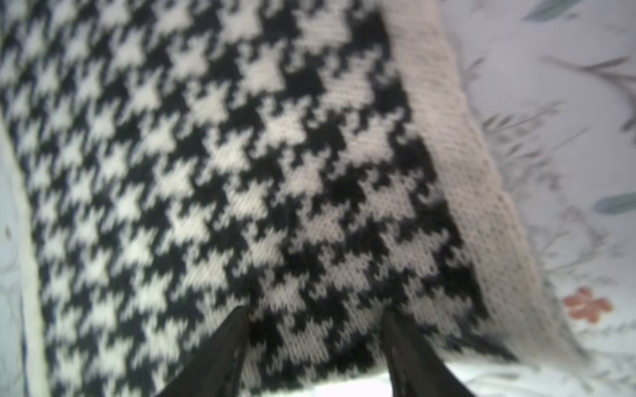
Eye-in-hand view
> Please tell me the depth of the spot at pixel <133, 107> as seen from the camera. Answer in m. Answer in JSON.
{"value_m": 0.108}
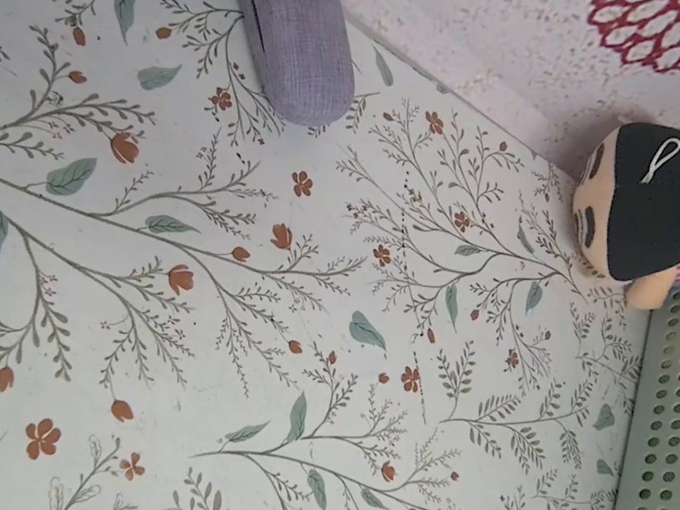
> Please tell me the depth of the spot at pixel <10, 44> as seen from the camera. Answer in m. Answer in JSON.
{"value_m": 0.267}
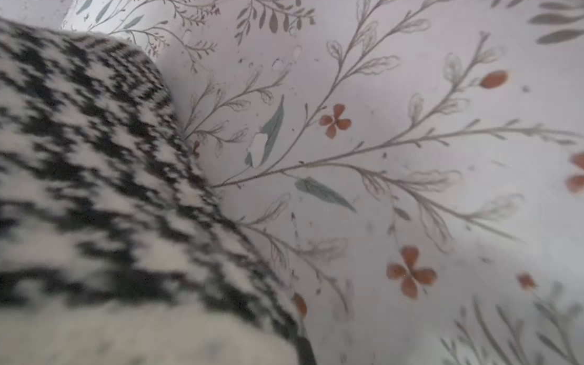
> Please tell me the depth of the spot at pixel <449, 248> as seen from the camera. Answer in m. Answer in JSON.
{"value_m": 0.112}
